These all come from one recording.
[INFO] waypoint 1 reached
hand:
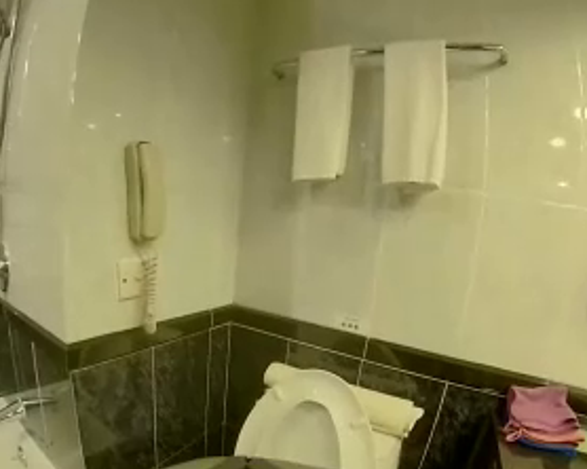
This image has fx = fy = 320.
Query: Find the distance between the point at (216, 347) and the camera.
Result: It's roughly 98.0 cm from the lens.
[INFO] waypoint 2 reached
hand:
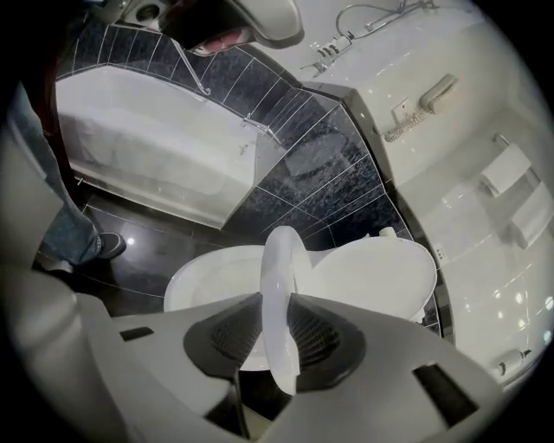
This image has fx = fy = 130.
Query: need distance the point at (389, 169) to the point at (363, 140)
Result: It's about 23.3 cm.
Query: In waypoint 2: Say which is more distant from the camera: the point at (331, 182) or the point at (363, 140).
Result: It's the point at (331, 182).
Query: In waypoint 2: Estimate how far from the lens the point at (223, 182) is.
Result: The point at (223, 182) sits about 51.0 cm away.
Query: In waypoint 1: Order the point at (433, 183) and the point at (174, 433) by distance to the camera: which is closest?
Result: I'd say the point at (433, 183).
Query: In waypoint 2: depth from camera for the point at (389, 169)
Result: That's 46.3 cm.
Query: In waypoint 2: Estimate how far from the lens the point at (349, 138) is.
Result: That's 35.9 cm.
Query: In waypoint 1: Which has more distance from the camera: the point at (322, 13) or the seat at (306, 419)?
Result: Looks like the point at (322, 13).
